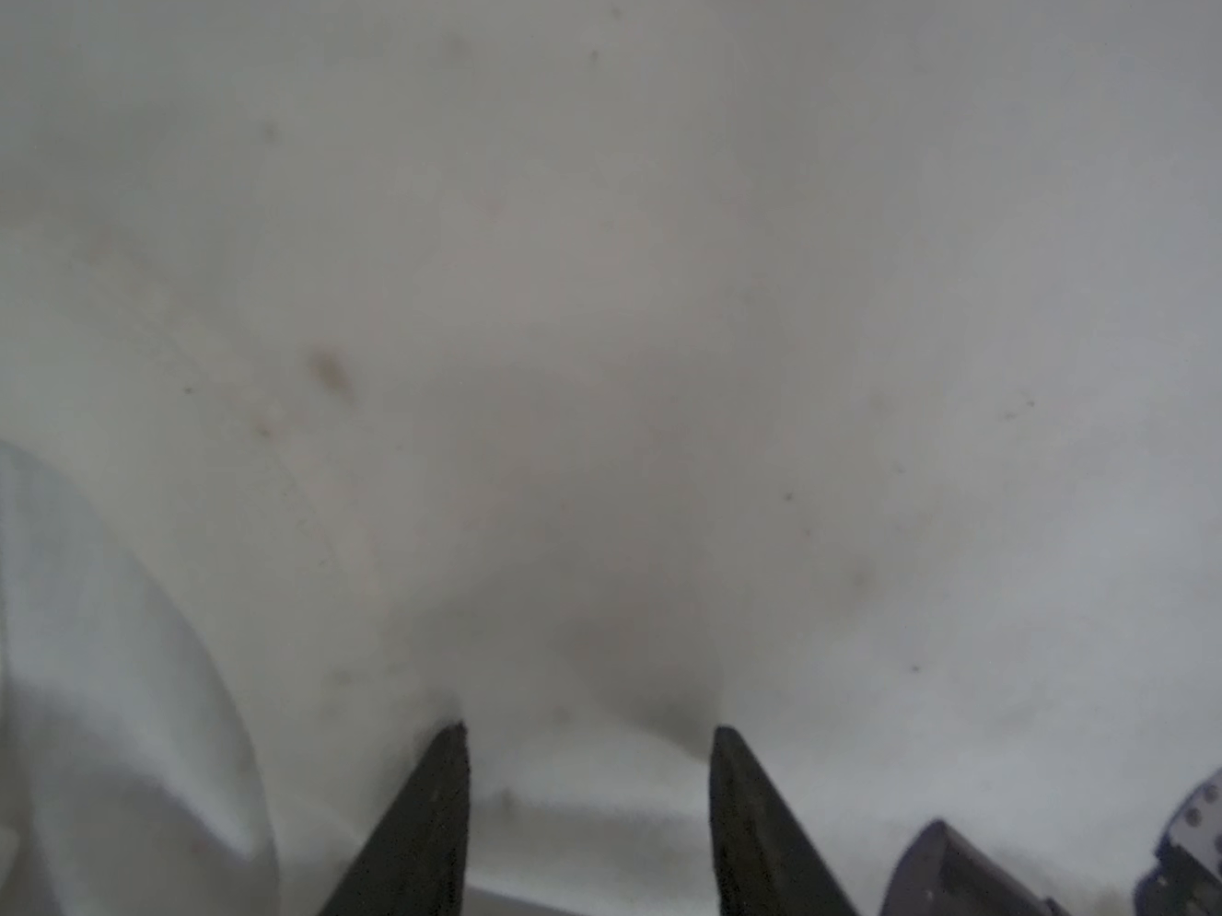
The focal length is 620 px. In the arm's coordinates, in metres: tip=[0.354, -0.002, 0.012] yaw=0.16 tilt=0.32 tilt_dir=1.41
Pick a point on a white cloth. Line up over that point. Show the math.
White cloth: pixel (659, 300)
Going straight down, the gripper lands at: (577, 749)
Gap right in the picture ≈ 0.012 m
Gap up in the picture ≈ 0.066 m
Picture right, in the arm's axes = (cos(yaw), sin(yaw)) = (cos(0.16), sin(0.16)) = (0.987, 0.159)
Picture up, in the arm's axes = (-sin(yaw), cos(yaw)) = (-0.159, 0.987)
Move = gap right * picture right + gap up * picture up = 0.012 * (0.987, 0.159) + 0.066 * (-0.159, 0.987) = (0.001, 0.067) m
Target = tip + move = (0.354, -0.002) + (0.001, 0.067) = (0.355, 0.065) m
Length of the move = sqrt(0.001^2 + 0.067^2) = 0.067 m
Lined up before the move (within 0.02 m)? 0.067 >= 0.02, so no
